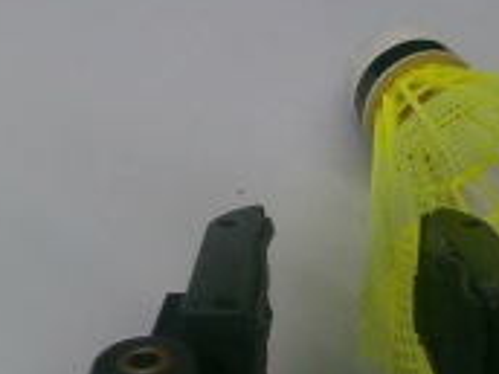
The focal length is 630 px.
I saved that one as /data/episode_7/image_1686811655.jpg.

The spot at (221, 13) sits 18.3 cm from the camera.
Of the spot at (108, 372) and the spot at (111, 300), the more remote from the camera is the spot at (111, 300).
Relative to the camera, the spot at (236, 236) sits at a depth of 9.1 cm.
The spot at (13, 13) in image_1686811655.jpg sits 18.1 cm from the camera.
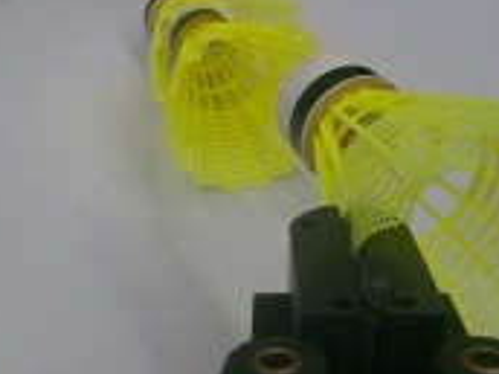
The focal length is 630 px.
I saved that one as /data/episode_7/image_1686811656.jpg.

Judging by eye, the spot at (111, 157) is 24.5 cm from the camera.
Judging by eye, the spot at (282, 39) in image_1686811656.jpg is 22.0 cm from the camera.
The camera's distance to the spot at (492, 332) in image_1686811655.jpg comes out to 6.7 cm.
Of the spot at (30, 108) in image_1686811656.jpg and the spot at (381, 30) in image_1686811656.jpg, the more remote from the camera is the spot at (381, 30) in image_1686811656.jpg.
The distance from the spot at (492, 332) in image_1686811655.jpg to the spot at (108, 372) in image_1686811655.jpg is 4.2 cm.
